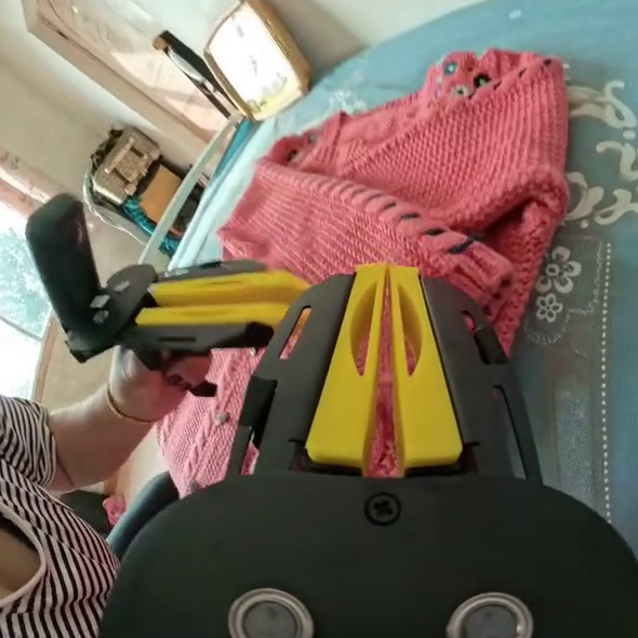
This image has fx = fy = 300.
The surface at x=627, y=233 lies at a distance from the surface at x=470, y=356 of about 169 millimetres.
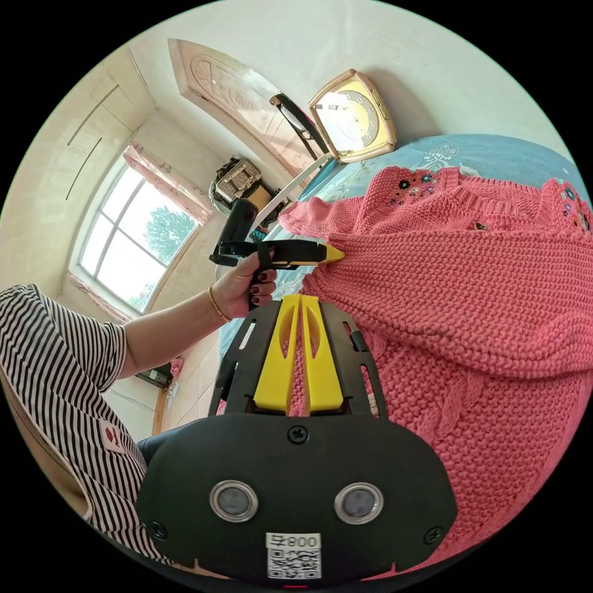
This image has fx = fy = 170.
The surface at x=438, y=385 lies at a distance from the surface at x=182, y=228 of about 3283 millimetres.
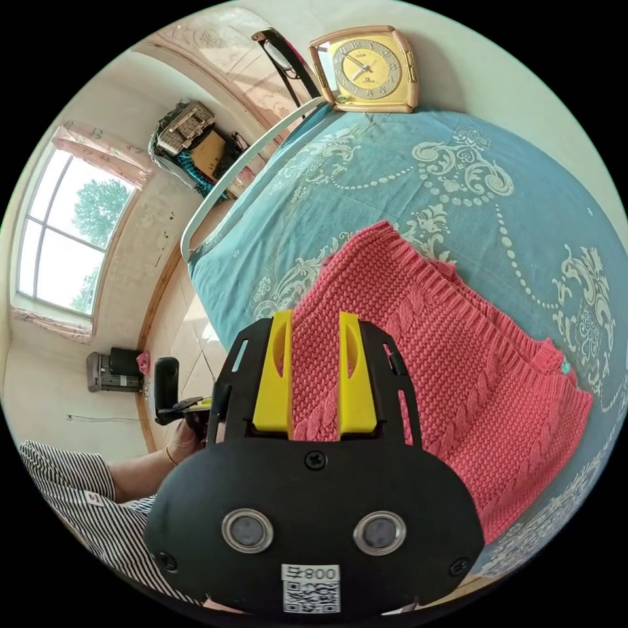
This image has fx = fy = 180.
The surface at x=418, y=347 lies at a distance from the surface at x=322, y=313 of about 130 millimetres.
